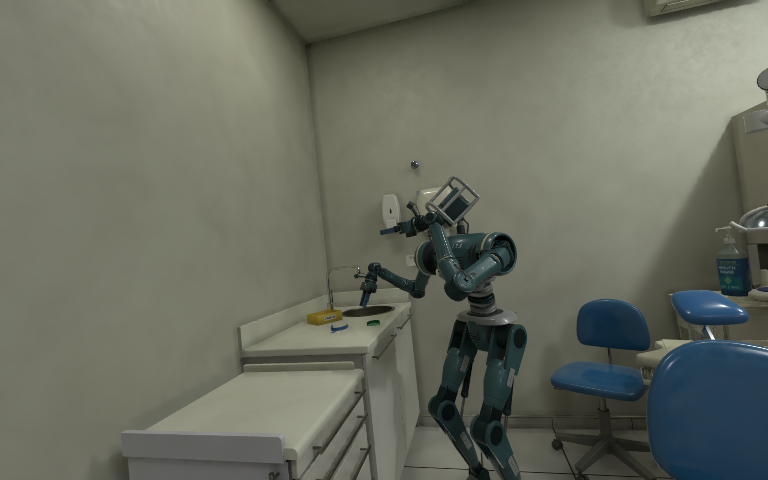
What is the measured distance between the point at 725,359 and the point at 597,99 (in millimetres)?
1764

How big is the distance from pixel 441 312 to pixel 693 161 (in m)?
1.758

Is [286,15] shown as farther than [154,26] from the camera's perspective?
Yes

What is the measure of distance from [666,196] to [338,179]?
209.5 centimetres

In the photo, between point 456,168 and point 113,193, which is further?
point 456,168

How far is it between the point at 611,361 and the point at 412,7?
8.378 ft

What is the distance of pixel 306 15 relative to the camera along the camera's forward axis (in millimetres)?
2356

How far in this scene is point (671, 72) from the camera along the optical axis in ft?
6.930

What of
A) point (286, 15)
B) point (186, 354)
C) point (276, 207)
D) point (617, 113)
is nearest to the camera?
point (186, 354)

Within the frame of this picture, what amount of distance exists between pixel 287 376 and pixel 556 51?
96.35 inches

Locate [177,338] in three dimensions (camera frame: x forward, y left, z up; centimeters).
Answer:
(125.8, 73.6, -35.1)

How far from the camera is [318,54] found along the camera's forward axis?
2.648 m

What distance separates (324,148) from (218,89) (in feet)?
3.465

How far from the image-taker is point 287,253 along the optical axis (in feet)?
6.818

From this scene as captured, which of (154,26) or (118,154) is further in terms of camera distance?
(154,26)

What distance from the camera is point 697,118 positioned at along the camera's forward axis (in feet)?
6.825

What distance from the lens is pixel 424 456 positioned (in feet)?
6.863

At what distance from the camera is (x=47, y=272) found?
0.895 m

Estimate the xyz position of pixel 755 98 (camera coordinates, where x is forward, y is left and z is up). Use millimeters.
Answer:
(2015, -2119, 807)

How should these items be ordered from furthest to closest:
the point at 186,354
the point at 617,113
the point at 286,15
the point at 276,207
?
the point at 286,15, the point at 617,113, the point at 276,207, the point at 186,354

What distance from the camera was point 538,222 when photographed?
2.282 m

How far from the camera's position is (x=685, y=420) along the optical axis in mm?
971

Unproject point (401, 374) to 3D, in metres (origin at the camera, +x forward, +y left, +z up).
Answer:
(2.031, -0.101, -0.773)
